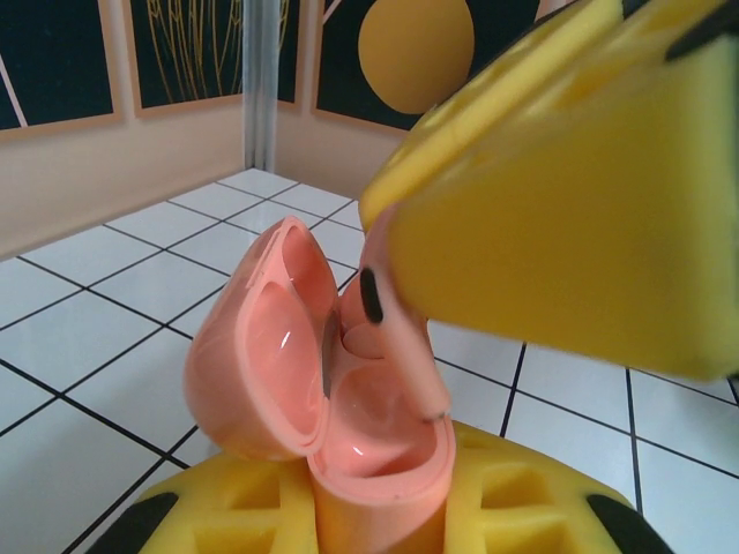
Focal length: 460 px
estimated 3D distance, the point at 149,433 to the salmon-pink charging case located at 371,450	0.30m.
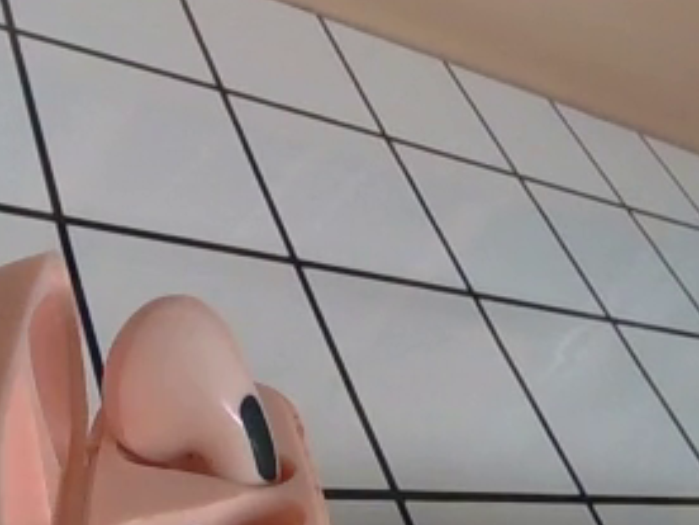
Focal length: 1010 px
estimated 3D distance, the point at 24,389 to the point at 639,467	0.40m.
